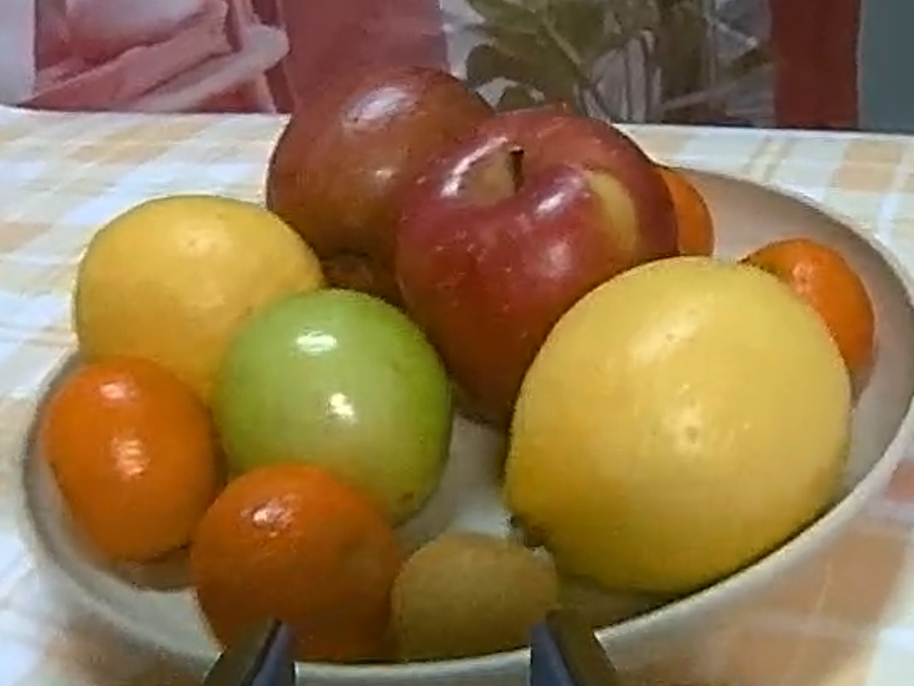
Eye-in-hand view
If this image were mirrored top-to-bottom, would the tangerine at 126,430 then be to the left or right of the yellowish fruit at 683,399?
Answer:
left
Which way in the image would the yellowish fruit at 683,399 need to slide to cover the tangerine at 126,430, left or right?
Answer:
left
